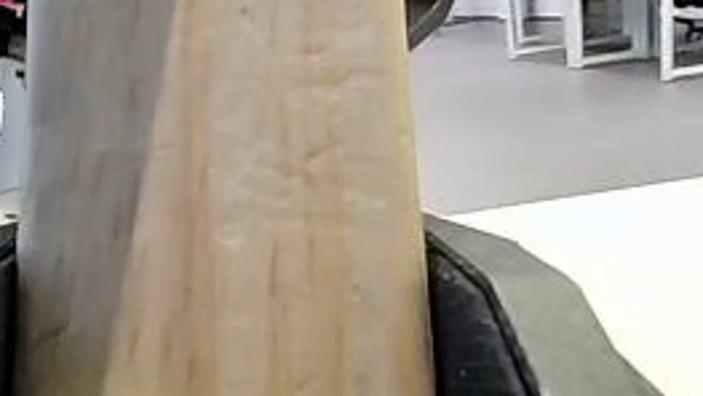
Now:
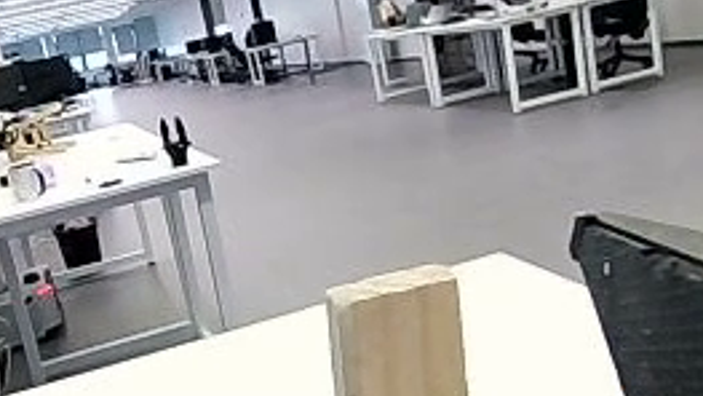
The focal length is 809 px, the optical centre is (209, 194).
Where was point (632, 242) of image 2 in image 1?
on the gripper
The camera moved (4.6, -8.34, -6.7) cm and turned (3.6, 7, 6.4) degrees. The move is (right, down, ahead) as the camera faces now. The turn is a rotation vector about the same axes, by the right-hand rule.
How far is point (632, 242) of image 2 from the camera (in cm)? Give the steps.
Same point in image 1: it moves with the camera, so can't triangulate
Depth ≈ 8.7 cm
